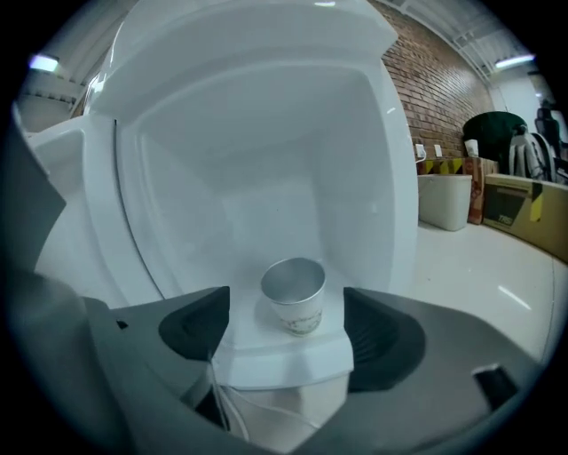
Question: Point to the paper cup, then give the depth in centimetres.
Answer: (295, 293), 14.5cm

